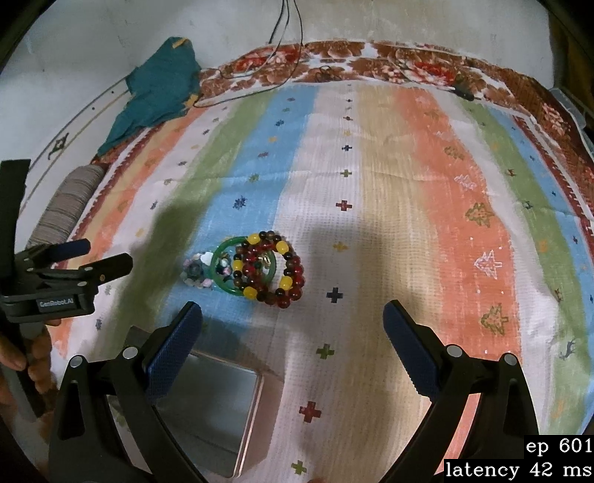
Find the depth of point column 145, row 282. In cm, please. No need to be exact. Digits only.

27

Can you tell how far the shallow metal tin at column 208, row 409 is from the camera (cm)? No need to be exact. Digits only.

12

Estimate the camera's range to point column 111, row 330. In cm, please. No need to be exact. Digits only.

23

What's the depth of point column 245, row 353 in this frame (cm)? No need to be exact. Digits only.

20

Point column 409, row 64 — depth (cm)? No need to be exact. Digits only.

50

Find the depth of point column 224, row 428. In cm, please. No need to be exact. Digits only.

11

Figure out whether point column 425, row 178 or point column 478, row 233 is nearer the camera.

point column 478, row 233

